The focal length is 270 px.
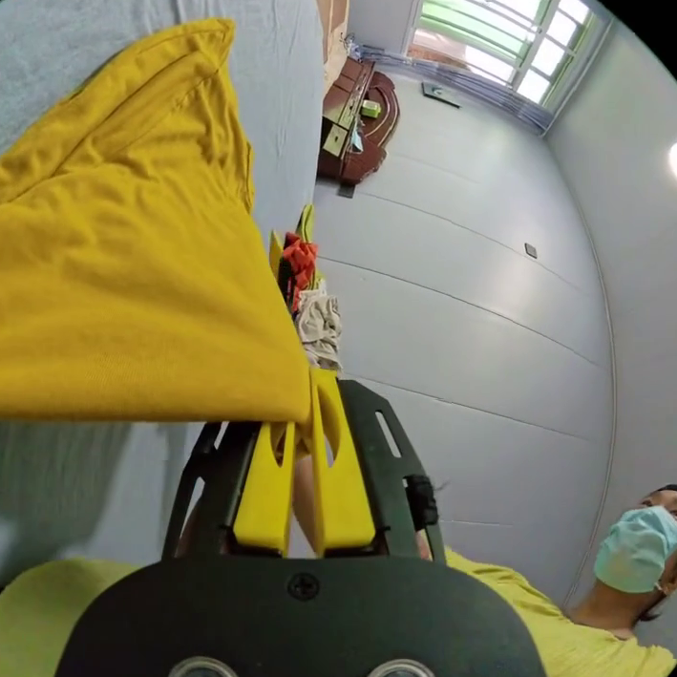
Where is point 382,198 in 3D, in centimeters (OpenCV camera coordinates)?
(32.0, -97.3, 176.2)

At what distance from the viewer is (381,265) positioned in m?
1.58

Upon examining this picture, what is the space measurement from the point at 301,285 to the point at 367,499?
0.94 metres

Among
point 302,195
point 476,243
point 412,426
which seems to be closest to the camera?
point 302,195

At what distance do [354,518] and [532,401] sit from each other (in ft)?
6.26

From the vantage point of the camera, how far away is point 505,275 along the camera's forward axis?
171.6 centimetres

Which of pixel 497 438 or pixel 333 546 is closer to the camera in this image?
pixel 333 546

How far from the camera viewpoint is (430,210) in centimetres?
178.7

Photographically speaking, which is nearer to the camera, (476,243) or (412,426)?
(412,426)

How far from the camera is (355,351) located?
1.41 meters

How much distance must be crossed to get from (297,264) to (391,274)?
31.51 inches

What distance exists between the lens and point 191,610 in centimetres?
2.9

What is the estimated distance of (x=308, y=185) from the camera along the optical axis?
42.55 inches

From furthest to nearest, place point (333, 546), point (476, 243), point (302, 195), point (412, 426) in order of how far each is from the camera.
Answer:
1. point (476, 243)
2. point (412, 426)
3. point (302, 195)
4. point (333, 546)

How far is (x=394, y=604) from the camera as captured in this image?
37mm

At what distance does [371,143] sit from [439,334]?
1.56m

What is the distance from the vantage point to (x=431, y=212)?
5.848 ft

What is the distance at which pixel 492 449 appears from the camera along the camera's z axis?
1.35 meters

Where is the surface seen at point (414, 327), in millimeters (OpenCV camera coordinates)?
(427, -70, 1495)

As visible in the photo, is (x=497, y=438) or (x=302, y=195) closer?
(x=302, y=195)

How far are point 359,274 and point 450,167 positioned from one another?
1.47 m

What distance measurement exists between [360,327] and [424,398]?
1.663 ft

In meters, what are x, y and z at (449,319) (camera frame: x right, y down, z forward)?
(0.652, -0.124, 1.541)
